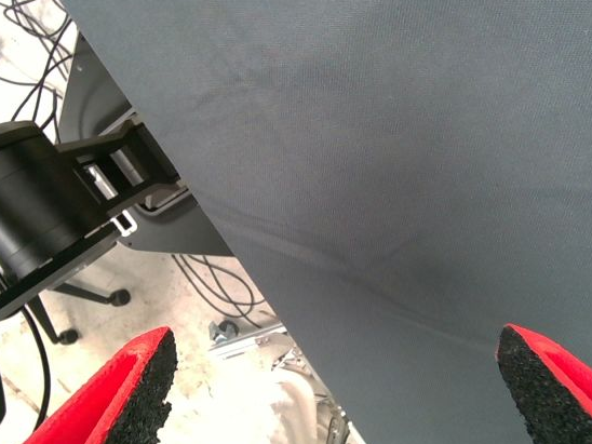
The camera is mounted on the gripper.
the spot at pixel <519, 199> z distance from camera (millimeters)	196
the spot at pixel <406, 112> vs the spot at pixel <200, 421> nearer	spot at pixel <406, 112>
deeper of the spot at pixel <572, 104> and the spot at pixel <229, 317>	spot at pixel <229, 317>
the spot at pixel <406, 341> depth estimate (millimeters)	242
